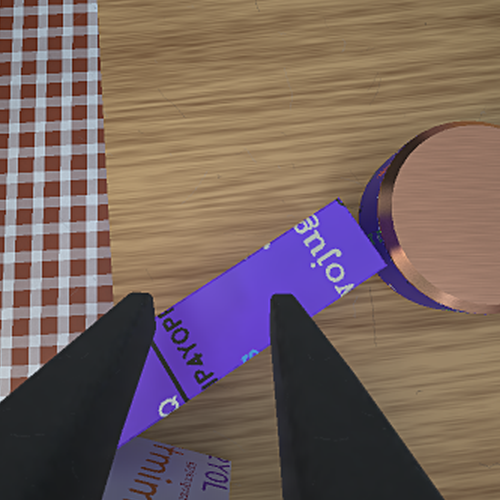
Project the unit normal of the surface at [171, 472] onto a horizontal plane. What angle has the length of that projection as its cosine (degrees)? approximately 0°
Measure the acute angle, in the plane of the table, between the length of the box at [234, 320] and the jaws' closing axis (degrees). approximately 34°
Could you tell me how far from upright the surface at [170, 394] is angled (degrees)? approximately 90°
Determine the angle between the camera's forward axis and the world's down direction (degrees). approximately 6°
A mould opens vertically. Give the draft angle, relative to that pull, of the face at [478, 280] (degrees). approximately 90°
